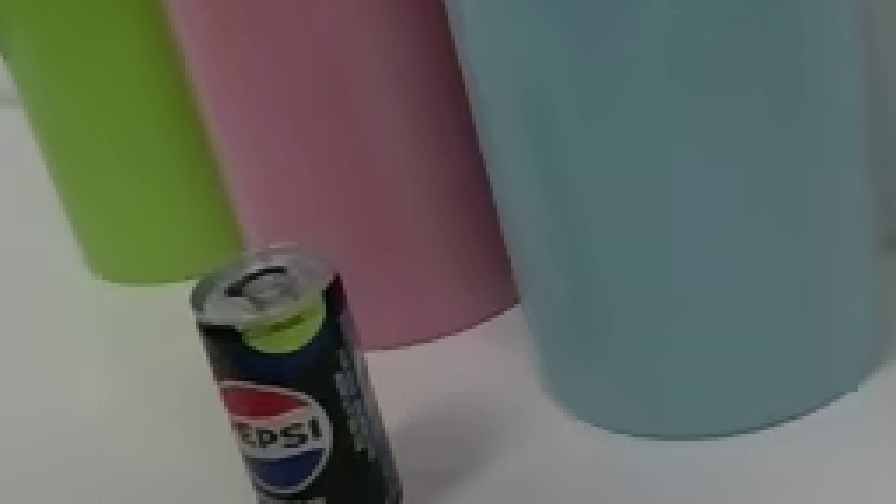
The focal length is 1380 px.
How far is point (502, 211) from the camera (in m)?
0.545
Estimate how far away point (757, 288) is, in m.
0.501
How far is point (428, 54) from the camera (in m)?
0.579
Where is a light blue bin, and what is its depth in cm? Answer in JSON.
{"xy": [663, 96], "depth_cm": 46.5}
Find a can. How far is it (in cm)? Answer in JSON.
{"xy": [295, 400], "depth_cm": 47.5}
